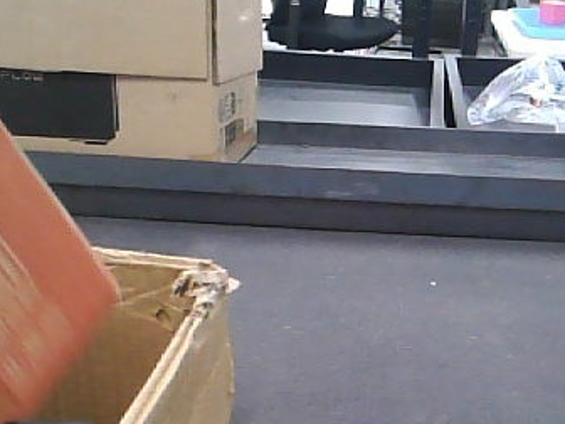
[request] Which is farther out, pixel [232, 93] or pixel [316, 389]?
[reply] pixel [232, 93]
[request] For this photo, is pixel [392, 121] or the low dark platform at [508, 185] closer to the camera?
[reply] the low dark platform at [508, 185]
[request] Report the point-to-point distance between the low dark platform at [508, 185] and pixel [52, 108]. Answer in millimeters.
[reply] ~510 millimetres
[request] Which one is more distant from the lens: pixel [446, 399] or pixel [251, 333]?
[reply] pixel [251, 333]
